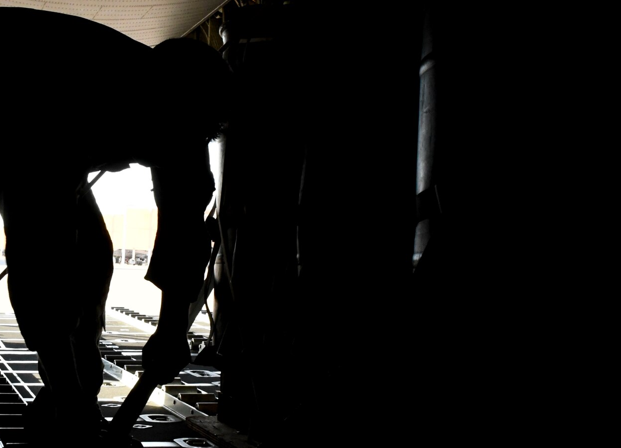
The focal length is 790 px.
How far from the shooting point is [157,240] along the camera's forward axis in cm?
242

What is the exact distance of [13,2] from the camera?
29.9 ft

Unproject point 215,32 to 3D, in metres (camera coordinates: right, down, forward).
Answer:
(-1.40, -2.79, 11.60)

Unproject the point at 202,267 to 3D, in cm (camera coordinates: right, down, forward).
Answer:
(-33, 13, 243)

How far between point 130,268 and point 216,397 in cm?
3867

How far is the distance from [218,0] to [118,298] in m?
7.73

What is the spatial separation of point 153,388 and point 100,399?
7.37ft

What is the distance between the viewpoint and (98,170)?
2.62m

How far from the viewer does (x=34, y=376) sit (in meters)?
5.18

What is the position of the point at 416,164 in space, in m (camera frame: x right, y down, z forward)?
(0.33, -0.19, 2.51)

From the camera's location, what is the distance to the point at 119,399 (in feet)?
15.1

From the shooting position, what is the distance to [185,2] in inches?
381

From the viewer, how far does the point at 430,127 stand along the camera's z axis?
6.81 feet

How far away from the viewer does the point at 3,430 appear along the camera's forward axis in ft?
10.7

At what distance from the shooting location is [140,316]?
1072cm
